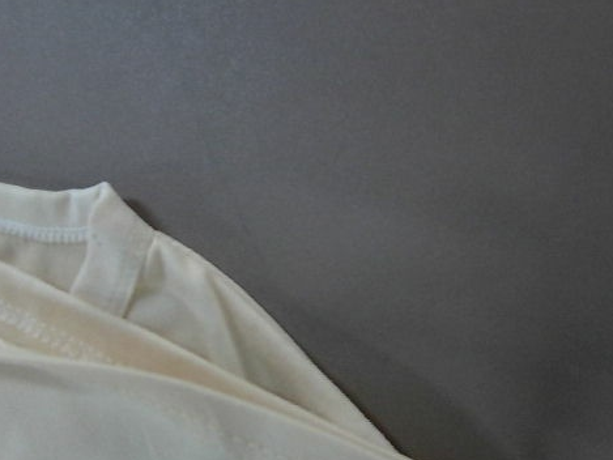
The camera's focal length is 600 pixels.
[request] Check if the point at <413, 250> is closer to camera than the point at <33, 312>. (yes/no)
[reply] Yes.
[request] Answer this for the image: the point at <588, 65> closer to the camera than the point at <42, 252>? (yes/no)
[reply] Yes.
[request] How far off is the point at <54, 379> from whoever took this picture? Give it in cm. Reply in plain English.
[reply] Estimated at 19 cm.
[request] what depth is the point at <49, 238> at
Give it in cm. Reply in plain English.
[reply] About 19 cm.
